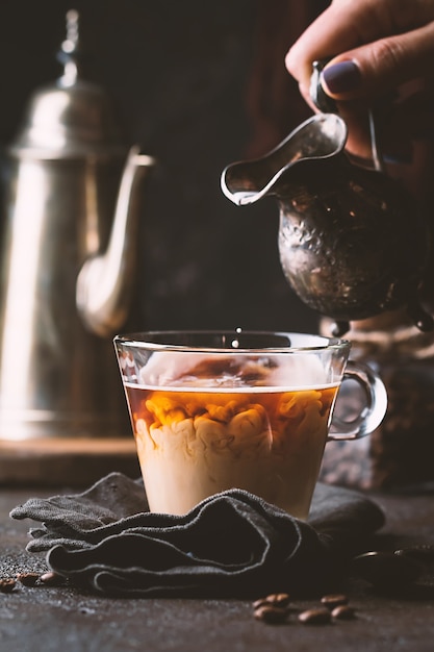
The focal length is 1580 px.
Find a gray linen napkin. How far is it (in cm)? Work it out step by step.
Pixel: (198, 542)
Edge pixels: (29, 542), (376, 529)
Size in pixels = √((376 - 29)² + (542 - 529)²) = 347 px
Actual size ≈ 12.6 cm
Distance from the camera = focal length × actual size / size in pixels = 1580 × 12.6 / 347 = 57.4 cm
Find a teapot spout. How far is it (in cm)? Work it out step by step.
Pixel: (116, 259)
Edge pixels: (95, 332), (136, 147)
Size in pixels = √((136 - 95)² + (332 - 147)²) = 189 px
Actual size ≈ 10.4 cm
Distance from the camera = focal length × actual size / size in pixels = 1580 × 10.4 / 189 = 86.9 cm
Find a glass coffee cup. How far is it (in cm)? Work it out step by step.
Pixel: (240, 412)
Edge pixels: (130, 417), (386, 406)
Size in pixels = √((386 - 130)² + (417 - 406)²) = 256 px
Actual size ≈ 9.9 cm
Distance from the camera = focal length × actual size / size in pixels = 1580 × 9.9 / 256 = 61.1 cm
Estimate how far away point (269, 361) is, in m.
0.605
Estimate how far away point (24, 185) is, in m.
0.893
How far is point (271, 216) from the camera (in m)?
1.103
